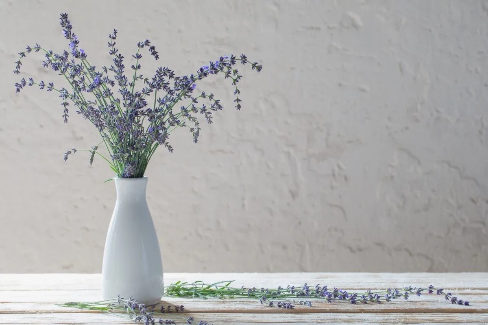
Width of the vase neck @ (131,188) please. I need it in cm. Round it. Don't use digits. Four centimetres
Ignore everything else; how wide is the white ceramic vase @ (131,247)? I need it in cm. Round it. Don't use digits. Seven centimetres
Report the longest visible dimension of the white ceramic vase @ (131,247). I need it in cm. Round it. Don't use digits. Sixteen centimetres
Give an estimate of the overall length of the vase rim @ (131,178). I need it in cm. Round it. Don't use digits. Five centimetres
